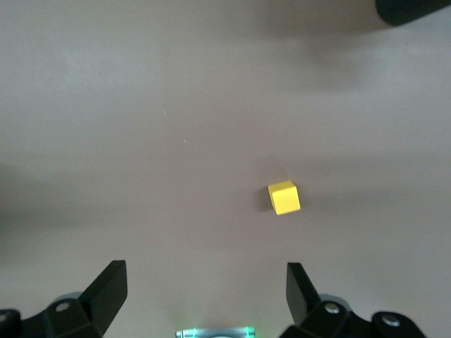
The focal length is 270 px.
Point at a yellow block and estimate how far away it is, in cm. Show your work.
Location: (284, 196)
Edges: (280, 182), (288, 212)
Size in the image = √((288 - 280)² + (212 - 182)²) = 31 px
True size ≈ 6.1 cm
Distance from the camera = focal length × true size / size in the image = 270 × 6.1 / 31 = 53.1 cm
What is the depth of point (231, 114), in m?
0.539
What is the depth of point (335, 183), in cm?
57.8
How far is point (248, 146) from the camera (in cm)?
55.5
